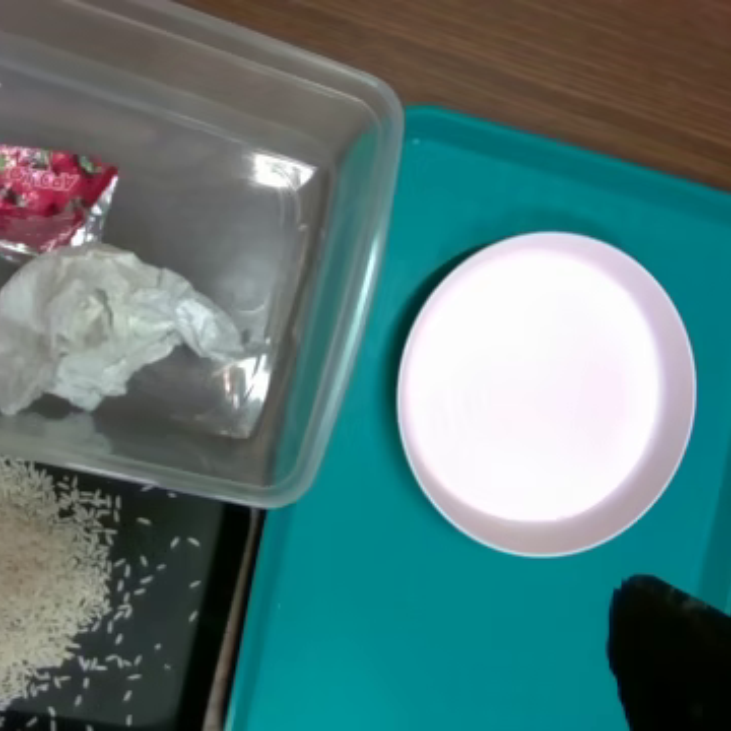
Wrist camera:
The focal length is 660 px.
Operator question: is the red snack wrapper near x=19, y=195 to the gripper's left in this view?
yes
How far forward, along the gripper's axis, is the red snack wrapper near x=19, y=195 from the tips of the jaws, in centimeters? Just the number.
26.0
